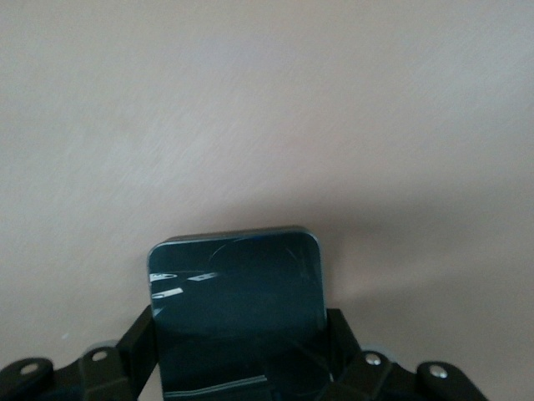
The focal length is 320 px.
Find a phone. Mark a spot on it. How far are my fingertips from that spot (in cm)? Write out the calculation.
Where the fingertips would meet: at (247, 319), depth ≈ 16.4 cm
Phone: at (239, 311), depth ≈ 13.9 cm
Ahead = object depth − fingertip depth = 13.9 − 16.4 = -2.5 cm
Right of the fingertips ≈ -0.2 cm
Down from the fingertips ≈ -1.3 cm
Total distance = √(ahead² + right² + down²) = √((-2.5)² + (-0.2)² + (-1.3)²) = 2.8 cm
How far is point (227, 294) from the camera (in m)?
0.138
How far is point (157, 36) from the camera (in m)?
0.158
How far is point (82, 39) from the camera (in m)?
0.158
